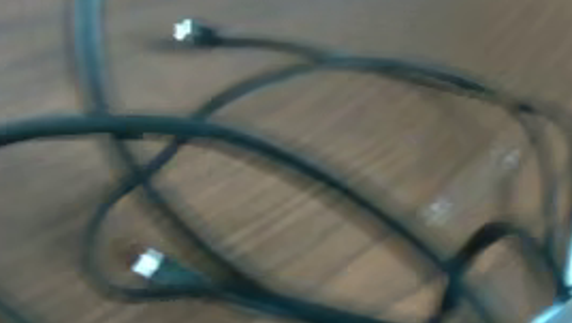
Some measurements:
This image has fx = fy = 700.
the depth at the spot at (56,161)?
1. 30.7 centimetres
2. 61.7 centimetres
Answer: 1
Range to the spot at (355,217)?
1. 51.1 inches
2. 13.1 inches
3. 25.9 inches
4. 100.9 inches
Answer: 2
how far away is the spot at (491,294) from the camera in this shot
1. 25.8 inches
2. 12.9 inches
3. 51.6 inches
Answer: 2
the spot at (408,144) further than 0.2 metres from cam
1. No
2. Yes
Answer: 2
